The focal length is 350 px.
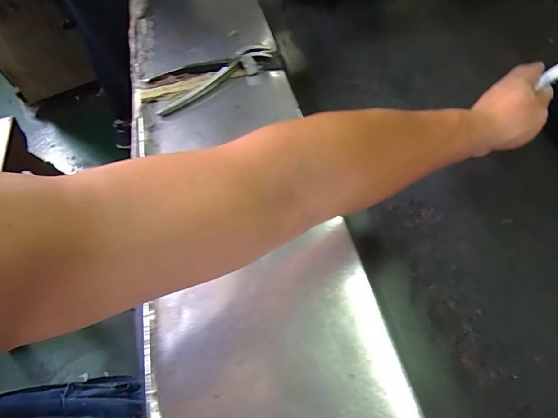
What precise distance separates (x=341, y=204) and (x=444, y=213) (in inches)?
8.42

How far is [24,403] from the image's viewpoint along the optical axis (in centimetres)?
47.3

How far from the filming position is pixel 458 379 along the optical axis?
330 mm

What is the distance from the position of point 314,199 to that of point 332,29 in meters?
0.47

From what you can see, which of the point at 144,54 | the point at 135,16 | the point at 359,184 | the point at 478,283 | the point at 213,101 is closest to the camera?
the point at 359,184

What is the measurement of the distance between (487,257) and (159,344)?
37.1 centimetres

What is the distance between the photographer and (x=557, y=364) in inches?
12.87

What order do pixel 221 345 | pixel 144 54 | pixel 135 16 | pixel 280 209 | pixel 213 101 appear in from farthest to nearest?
pixel 135 16, pixel 144 54, pixel 213 101, pixel 221 345, pixel 280 209

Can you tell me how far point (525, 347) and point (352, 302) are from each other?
18.1 centimetres

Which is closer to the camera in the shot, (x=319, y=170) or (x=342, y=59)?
(x=319, y=170)

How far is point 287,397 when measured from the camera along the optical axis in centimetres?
30.2

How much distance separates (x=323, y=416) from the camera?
0.29 meters

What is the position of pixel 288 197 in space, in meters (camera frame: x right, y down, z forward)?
(0.007, -0.008, 0.248)

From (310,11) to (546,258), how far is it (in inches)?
21.58

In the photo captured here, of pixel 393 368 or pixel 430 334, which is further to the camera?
pixel 430 334

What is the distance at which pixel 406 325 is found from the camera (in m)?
0.36

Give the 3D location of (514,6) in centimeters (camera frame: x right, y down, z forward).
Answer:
(43.8, -37.6, 64.7)

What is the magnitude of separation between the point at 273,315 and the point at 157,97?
0.39m

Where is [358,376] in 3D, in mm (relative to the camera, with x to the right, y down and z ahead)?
(70, 148, 302)

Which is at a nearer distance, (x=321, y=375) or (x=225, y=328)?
(x=321, y=375)

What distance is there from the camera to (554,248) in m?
0.39

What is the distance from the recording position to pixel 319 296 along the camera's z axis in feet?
1.13

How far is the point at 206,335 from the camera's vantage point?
33.9 centimetres
